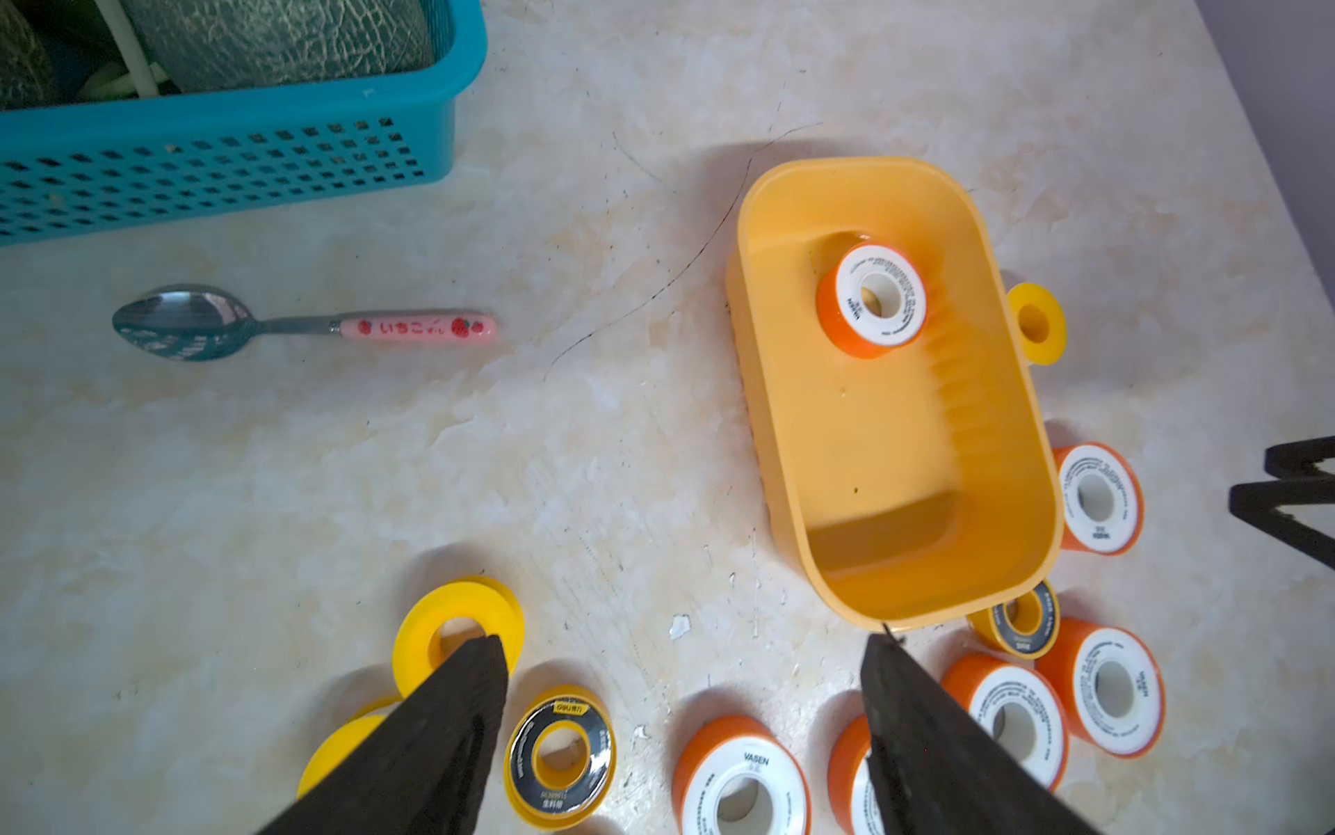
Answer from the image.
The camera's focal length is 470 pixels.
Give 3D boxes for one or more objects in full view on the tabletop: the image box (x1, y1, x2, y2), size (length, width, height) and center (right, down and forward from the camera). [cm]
1. spoon with pink handle: [113, 285, 496, 362]; [17.2, 3.3, 2.0]; [-18.5, -4.8, 25.2] cm

